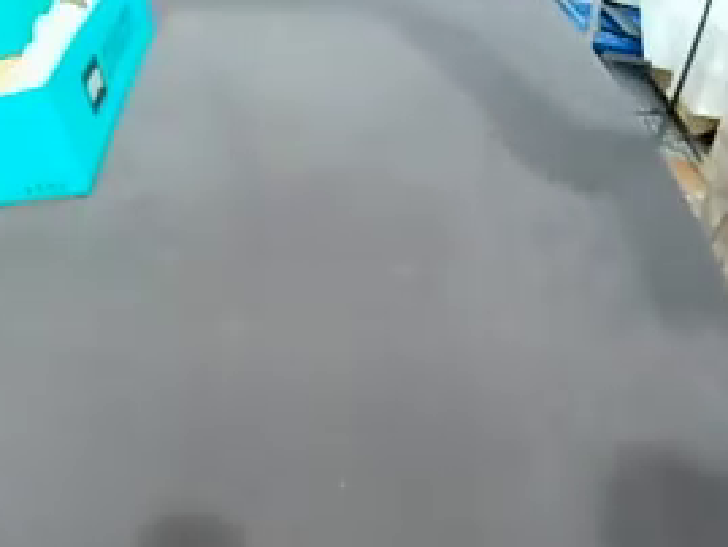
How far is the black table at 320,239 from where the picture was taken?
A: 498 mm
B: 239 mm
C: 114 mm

A

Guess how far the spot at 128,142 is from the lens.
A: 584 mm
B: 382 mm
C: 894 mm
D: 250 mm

A

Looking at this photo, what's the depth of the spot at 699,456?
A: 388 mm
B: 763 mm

A

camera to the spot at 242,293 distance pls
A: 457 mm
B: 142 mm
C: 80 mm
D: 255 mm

A

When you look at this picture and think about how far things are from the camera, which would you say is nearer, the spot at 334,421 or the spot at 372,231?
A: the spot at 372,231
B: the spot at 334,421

B

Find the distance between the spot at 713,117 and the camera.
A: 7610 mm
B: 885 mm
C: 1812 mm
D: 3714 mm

C

